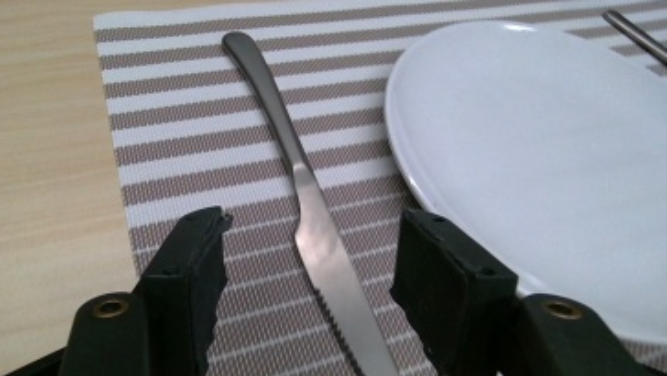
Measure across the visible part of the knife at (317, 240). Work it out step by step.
Physical size ≈ 2.1 cm
Endpoints: (297, 249), (338, 231)
Size in the image = sqrt((338 - 297)^2 + (249 - 231)^2) = 45 px
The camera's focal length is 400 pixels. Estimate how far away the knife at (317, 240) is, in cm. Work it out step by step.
Distance = focal length * physical size / size in the image = 400 * 2.1 / 45 = 18.7 cm
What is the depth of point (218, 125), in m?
0.20
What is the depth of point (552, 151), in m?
0.22
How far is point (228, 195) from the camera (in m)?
0.18
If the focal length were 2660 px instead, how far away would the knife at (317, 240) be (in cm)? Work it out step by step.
Distance = focal length * physical size / size in the image = 2660 * 2.1 / 45 = 124.1 cm
